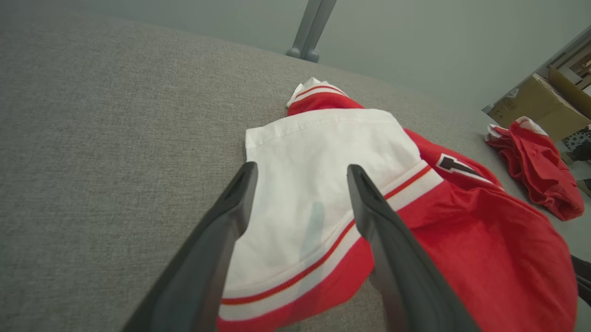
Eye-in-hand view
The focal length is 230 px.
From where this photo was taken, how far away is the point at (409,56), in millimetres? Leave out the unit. 664
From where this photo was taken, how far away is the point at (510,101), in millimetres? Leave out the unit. 901
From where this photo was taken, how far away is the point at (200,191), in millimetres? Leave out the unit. 145
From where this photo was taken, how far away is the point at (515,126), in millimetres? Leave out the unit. 322
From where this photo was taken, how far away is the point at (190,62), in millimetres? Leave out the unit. 215
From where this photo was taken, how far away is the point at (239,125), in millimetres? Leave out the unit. 188
